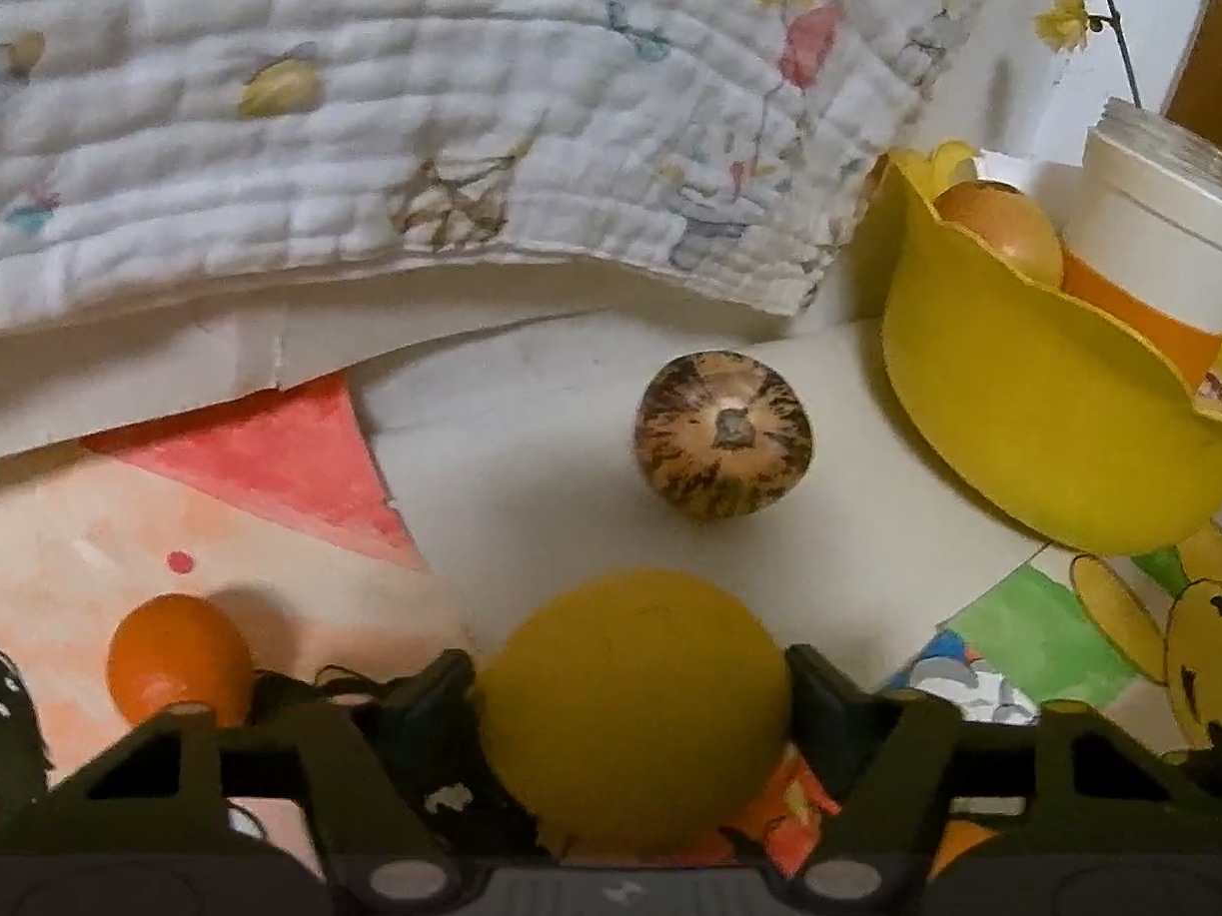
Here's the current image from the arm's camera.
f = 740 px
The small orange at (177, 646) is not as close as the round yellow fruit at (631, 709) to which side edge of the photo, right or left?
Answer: right
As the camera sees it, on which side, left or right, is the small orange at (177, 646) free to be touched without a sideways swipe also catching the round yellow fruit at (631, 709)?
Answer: left
